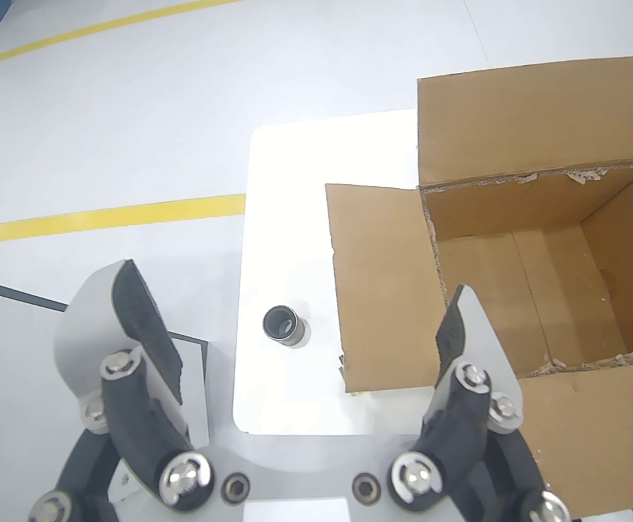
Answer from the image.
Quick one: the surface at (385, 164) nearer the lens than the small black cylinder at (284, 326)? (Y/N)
N
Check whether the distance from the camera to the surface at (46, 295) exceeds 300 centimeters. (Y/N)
N
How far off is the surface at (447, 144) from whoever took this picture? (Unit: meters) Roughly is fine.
0.36 meters
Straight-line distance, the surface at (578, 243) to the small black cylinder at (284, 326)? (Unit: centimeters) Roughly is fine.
49 centimeters
